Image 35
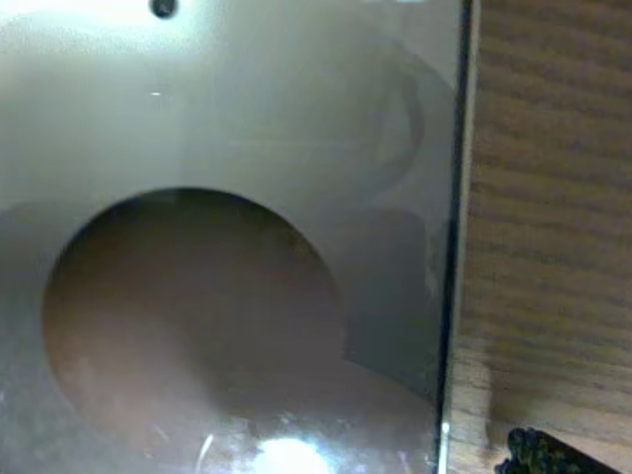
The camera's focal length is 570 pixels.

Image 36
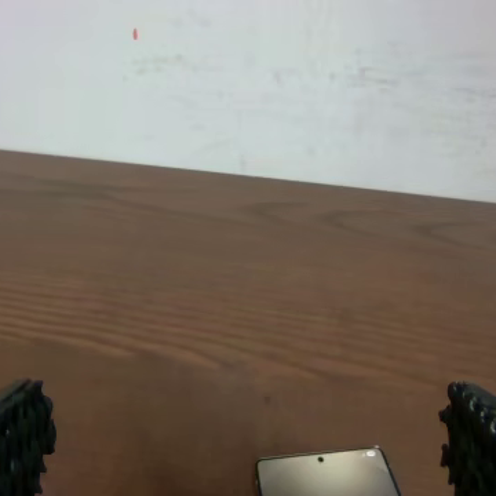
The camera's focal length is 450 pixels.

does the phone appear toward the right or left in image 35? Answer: left
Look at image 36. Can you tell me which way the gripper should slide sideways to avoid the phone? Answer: left
